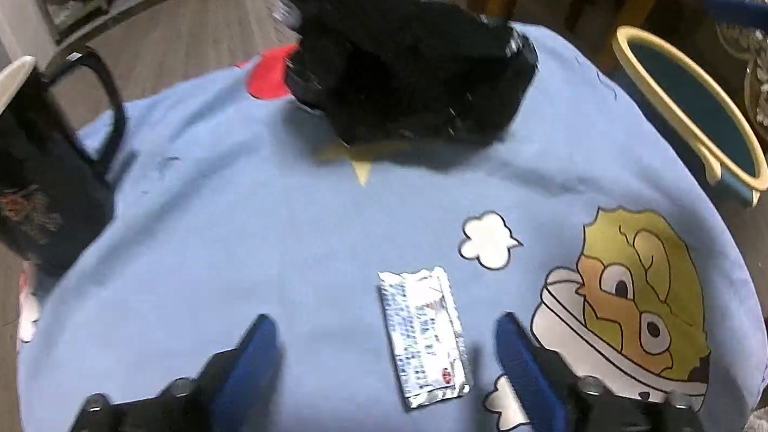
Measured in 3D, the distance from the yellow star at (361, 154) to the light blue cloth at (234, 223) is 79 millimeters.
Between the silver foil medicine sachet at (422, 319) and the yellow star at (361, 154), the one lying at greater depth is the yellow star.
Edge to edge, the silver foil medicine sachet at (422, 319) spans 30 millimeters.
